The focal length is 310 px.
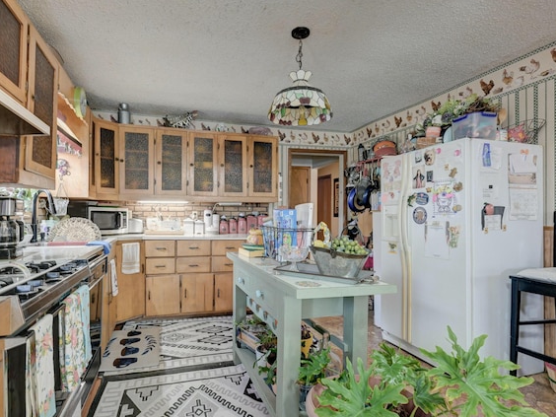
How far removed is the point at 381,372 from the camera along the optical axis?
0.94 m

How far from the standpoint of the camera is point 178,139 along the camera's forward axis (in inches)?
149

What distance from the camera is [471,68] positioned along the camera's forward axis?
2764mm

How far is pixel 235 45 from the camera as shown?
91.0 inches

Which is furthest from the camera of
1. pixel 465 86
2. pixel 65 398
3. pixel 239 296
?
pixel 465 86

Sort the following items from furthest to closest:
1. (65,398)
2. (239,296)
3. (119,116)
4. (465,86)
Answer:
(119,116) > (465,86) > (239,296) > (65,398)

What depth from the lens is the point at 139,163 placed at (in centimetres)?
366

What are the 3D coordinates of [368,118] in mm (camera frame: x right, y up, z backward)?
(1176, 1176, -4171)

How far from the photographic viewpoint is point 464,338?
2212 millimetres

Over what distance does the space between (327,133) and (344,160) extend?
483mm

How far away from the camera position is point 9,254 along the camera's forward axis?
5.43ft

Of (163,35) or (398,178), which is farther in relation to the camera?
(398,178)

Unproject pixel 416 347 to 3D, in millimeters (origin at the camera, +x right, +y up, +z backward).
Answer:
(1090, -1098, -2525)

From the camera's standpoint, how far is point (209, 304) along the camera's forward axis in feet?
11.8

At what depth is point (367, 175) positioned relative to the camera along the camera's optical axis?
423 cm

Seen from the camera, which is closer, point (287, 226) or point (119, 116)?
point (287, 226)

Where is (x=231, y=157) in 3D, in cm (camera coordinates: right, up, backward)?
(-60, 65, -399)

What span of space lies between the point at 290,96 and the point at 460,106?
153 centimetres

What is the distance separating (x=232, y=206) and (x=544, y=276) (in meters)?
3.31

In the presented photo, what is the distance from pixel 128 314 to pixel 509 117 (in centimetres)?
401

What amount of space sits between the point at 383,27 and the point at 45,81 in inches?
85.9

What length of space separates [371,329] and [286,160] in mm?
2479

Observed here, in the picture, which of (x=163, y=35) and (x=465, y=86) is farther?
(x=465, y=86)
